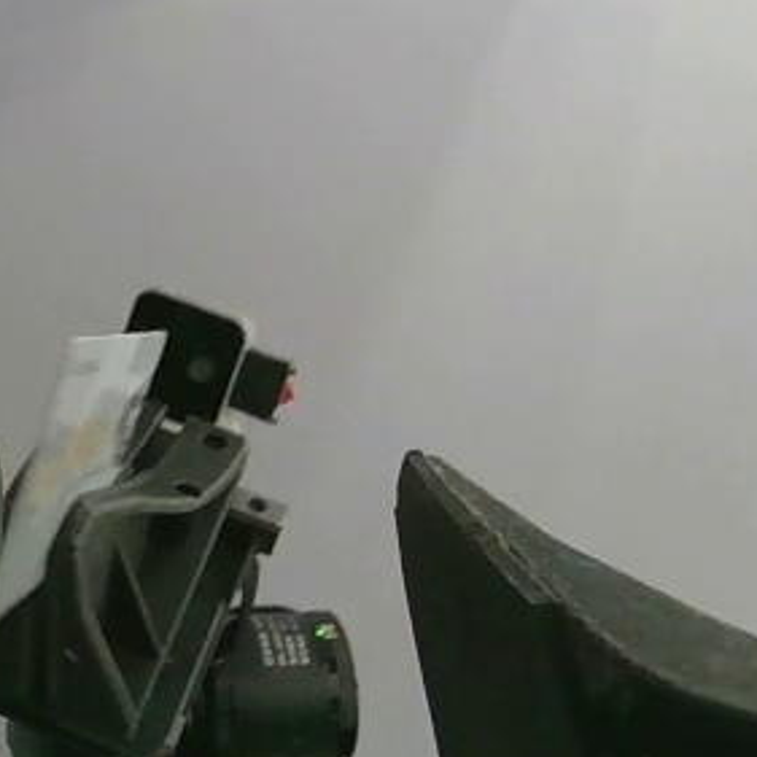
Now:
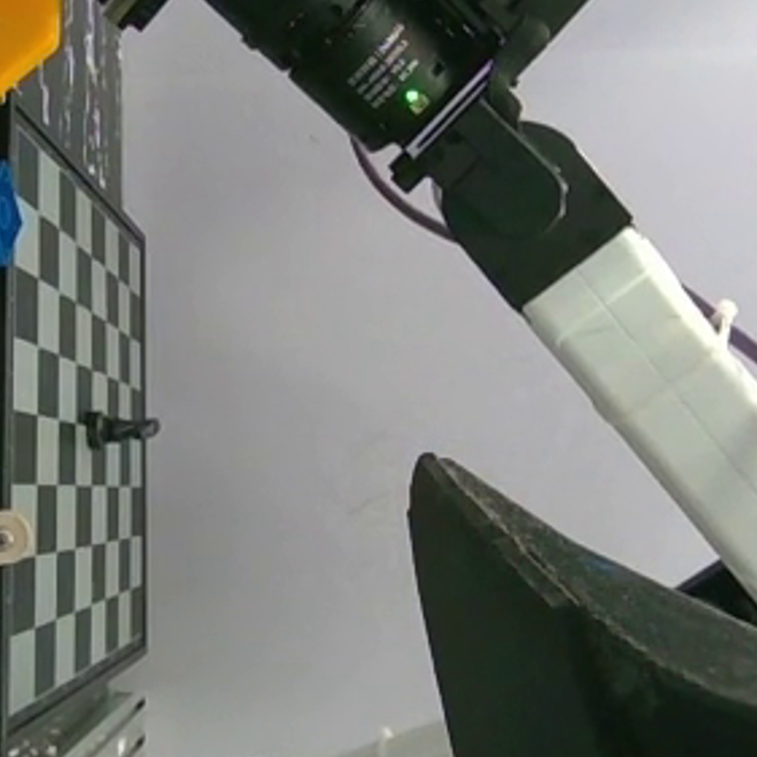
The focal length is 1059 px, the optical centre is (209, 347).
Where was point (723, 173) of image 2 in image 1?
[259, 113]
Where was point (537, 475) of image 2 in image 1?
hidden
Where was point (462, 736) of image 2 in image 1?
on the gripper
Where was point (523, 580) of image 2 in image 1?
on the gripper
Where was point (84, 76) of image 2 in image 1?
out of view
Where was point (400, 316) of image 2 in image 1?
out of view
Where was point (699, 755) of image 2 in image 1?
on the gripper
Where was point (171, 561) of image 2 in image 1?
out of view
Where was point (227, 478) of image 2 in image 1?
out of view
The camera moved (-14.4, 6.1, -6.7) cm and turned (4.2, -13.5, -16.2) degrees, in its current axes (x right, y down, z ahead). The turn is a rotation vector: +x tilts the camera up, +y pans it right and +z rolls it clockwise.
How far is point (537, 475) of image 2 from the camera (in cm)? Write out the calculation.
Same point in image 1: hidden, so can't triangulate
Estimated depth ≈ 80.1 cm
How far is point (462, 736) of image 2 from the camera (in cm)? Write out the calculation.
Same point in image 1: it moves with the camera, so can't triangulate
Estimated depth ≈ 11.8 cm
